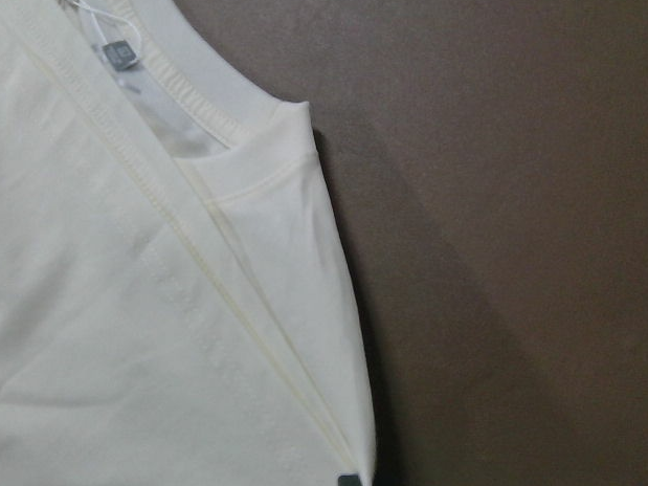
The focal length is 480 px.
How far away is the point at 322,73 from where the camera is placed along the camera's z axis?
0.672 ft

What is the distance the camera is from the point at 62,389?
0.214 metres

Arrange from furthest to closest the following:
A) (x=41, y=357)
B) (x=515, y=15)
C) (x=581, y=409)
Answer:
(x=41, y=357)
(x=515, y=15)
(x=581, y=409)

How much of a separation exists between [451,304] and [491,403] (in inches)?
1.52

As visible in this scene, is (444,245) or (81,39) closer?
(444,245)

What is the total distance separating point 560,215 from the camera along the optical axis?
0.180m

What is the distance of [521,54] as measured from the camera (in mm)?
190

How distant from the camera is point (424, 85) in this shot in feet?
0.644

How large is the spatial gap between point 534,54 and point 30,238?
0.232 m

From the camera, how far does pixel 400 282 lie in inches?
7.45

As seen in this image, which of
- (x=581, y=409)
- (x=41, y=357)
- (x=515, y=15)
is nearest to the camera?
(x=581, y=409)

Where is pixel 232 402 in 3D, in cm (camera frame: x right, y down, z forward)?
(-3.7, 6.4, 19.5)

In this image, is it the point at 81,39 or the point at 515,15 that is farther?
the point at 81,39

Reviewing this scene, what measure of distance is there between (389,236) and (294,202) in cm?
4.1

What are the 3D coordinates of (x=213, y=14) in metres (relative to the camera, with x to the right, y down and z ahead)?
(-0.050, -0.102, 0.217)

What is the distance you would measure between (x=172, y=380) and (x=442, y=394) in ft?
0.363

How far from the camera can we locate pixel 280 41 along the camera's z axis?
0.686ft

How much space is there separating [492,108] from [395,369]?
0.109m

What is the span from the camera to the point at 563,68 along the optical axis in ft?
0.610

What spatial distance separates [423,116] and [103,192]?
144 millimetres

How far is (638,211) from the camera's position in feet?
0.574

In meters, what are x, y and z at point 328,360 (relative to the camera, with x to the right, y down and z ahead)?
(0.002, 0.043, 0.177)

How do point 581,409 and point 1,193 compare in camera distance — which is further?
point 1,193
